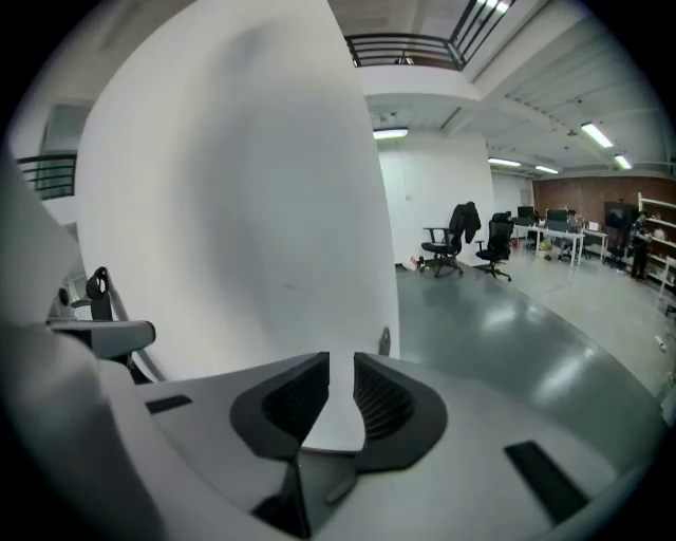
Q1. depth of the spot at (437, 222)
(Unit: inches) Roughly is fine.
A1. 106 inches.

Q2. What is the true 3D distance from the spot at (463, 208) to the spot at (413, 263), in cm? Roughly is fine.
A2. 133 centimetres.

